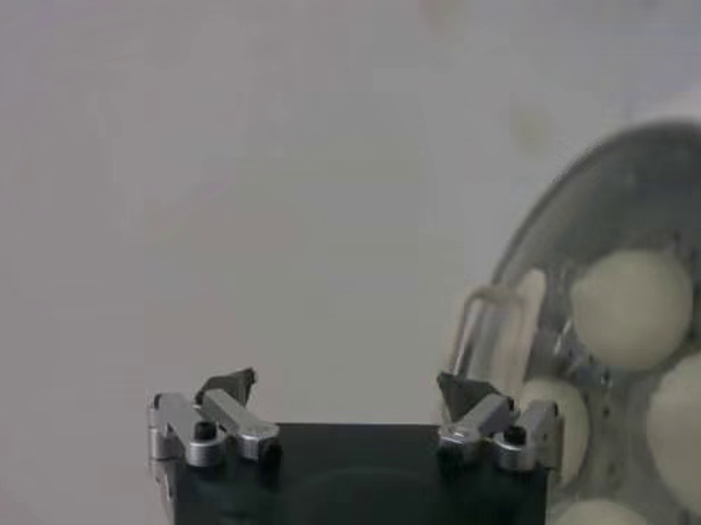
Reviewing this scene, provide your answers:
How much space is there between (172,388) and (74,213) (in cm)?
26.0

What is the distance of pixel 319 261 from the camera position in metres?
0.632

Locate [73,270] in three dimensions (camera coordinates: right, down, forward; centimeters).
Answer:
(-35.5, 1.0, 58.3)

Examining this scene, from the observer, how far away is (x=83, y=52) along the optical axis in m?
0.630

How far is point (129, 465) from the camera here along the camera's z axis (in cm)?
55.6

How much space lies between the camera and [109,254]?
0.593m

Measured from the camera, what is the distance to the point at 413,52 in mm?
692

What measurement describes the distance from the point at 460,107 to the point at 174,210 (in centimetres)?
42.5

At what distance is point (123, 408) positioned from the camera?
1.859 feet

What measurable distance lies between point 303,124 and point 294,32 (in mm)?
147

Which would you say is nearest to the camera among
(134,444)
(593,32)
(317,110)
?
(134,444)

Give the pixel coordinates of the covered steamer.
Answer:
(648, 191)

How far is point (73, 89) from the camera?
0.619 m

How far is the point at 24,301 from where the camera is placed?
56.9 centimetres

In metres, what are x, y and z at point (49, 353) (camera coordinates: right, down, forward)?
(-0.376, 0.113, 0.565)

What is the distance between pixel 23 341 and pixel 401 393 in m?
0.481

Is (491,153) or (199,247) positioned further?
(491,153)

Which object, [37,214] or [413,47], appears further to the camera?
[413,47]
